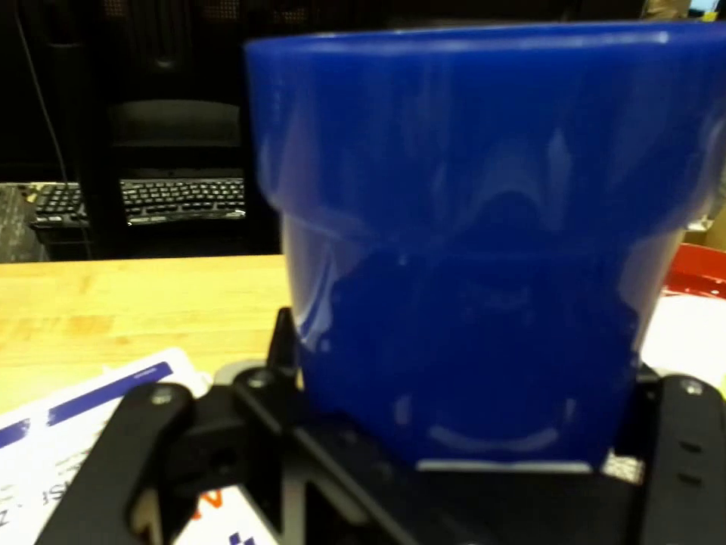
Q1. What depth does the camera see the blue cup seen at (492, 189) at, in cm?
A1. 7.6 centimeters

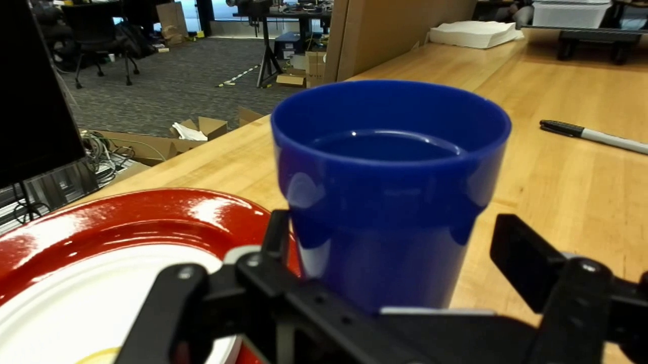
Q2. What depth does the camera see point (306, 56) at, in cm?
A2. 411.6 centimeters

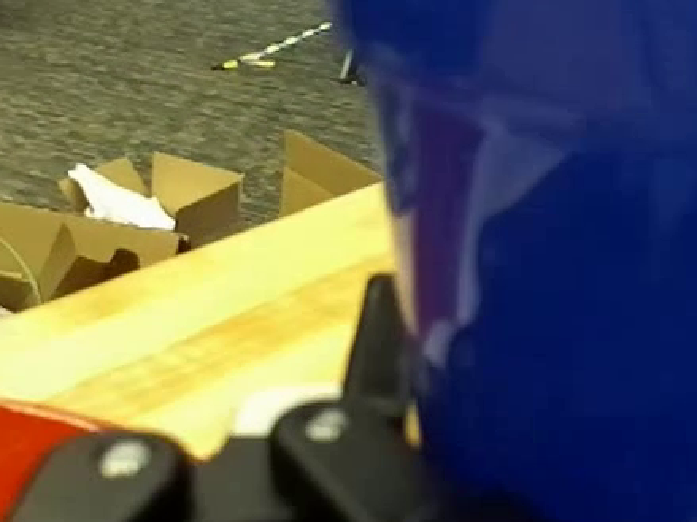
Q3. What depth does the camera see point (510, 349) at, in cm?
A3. 10.0 centimeters

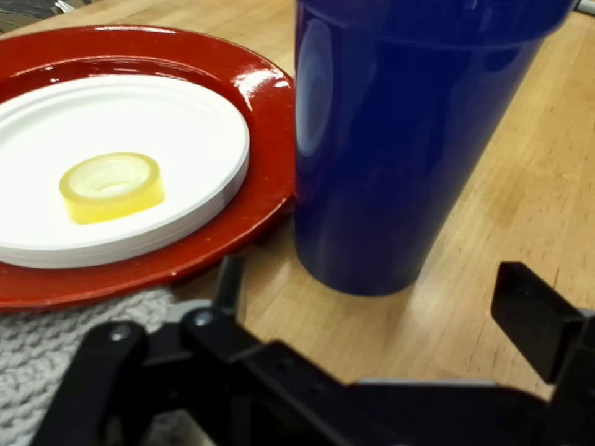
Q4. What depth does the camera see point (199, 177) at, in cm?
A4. 22.5 centimeters

